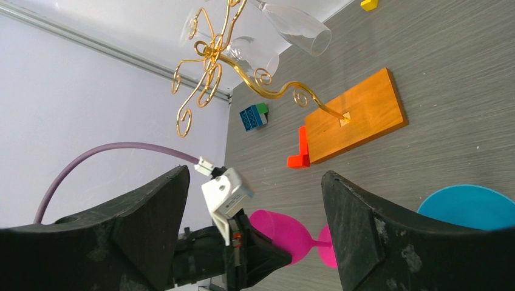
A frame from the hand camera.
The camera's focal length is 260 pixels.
sideways offset of the pink goblet near (277, 225) from fingertips (inches; use signs: + is right) ... +1
